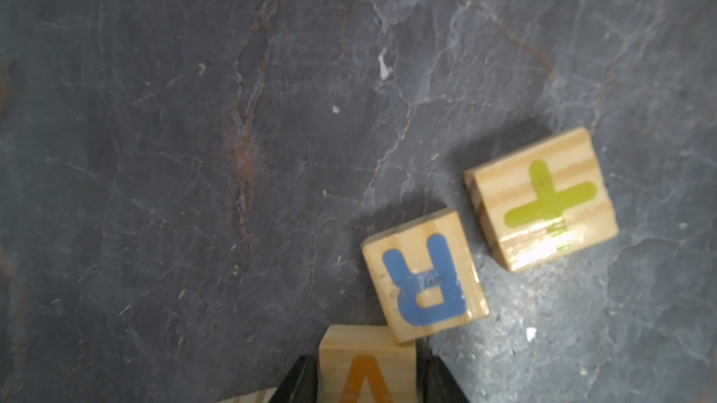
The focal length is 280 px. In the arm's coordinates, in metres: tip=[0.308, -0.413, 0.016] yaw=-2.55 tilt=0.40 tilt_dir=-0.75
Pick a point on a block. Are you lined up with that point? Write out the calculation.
Block: at (366, 388)
Spot straight below the gripper: (367, 373)
Offset right in the image: about 0.001 m
Offset up in the image: about 0.001 m
Image right, in the arm's axes = (cos(yaw), sin(yaw)) = (cos(-2.55), sin(-2.55)) = (-0.830, -0.558)
Image up, in the arm's axes = (-sin(yaw), cos(yaw)) = (0.558, -0.830)
Move = offset right * image right + offset up * image up = 0.001 * (-0.830, -0.558) + 0.001 * (0.558, -0.830) = (0.000, -0.001) m
Goal = tip + move = (0.308, -0.413) + (0.000, -0.001) = (0.308, -0.414) m
Length of the move = sqrt(0.000^2 + (-0.001)^2) = 0.001 m
Lined up (within 0.02 m)? 0.001 < 0.02, so yes
